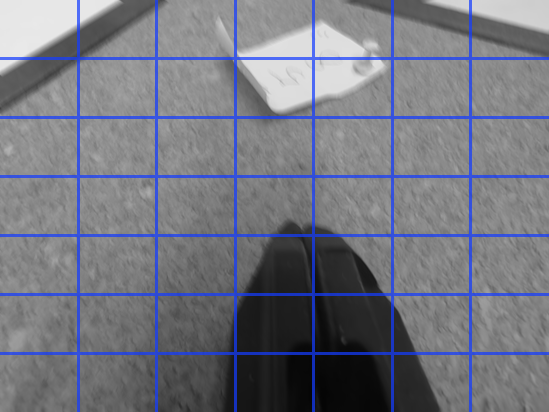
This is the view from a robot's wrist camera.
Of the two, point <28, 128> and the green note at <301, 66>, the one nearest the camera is point <28, 128>.
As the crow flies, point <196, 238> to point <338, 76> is 9.8 centimetres.
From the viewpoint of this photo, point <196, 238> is 10.5 centimetres away.
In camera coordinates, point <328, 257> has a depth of 7.6 centimetres.
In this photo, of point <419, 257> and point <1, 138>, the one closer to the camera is point <419, 257>.
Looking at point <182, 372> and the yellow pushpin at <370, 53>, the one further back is the yellow pushpin at <370, 53>.
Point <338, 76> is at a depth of 15.1 centimetres.
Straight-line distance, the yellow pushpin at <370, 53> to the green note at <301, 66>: 3.1 centimetres.
